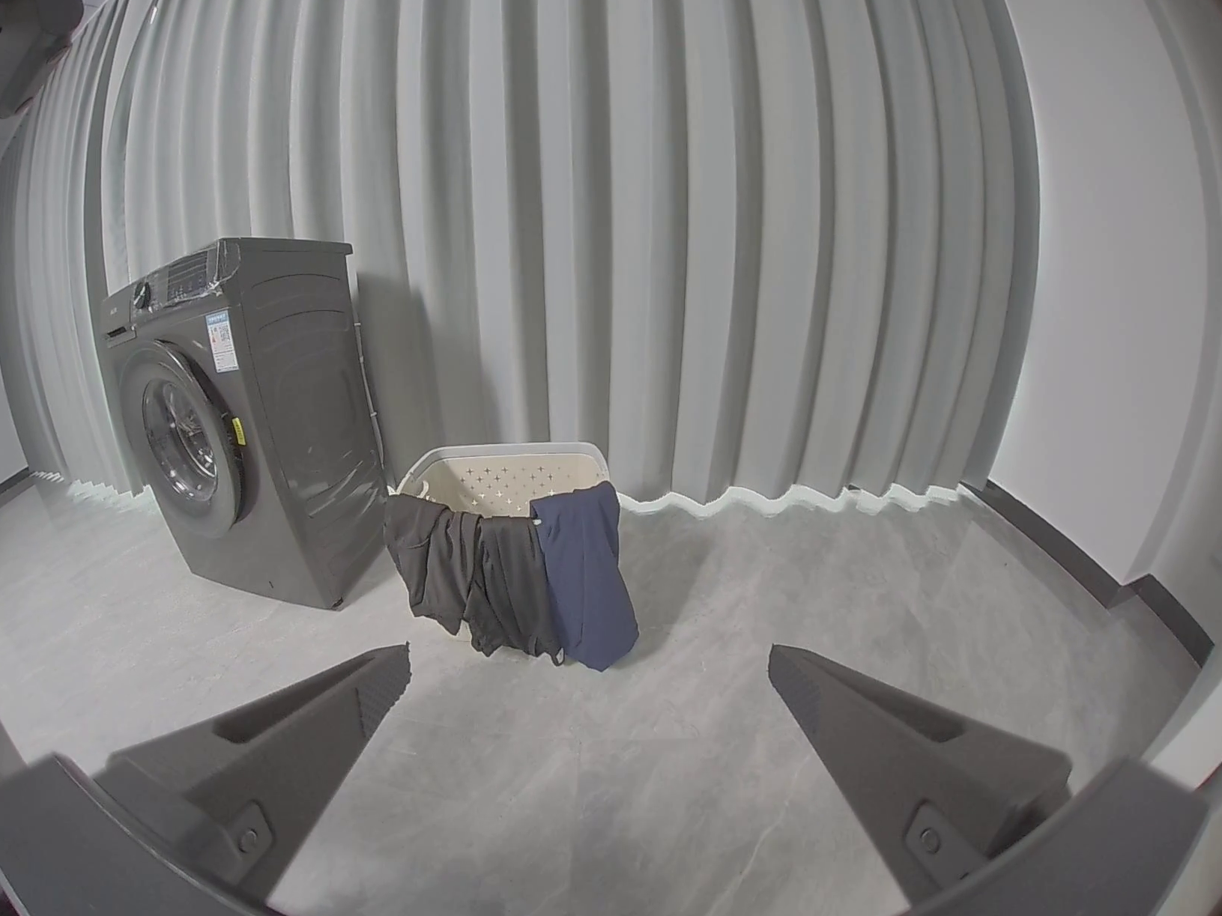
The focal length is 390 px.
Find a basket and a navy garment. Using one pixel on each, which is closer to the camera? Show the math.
Basket: at (492, 480), depth: about 87.6 cm
Navy garment: at (592, 612), depth: about 63.6 cm
Depths: 63.6 < 87.6
Answer: navy garment
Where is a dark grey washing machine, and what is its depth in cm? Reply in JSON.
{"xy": [232, 348], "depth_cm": 54.8}
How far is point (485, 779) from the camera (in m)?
0.505
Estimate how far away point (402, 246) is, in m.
1.005
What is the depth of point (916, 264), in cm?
85.4
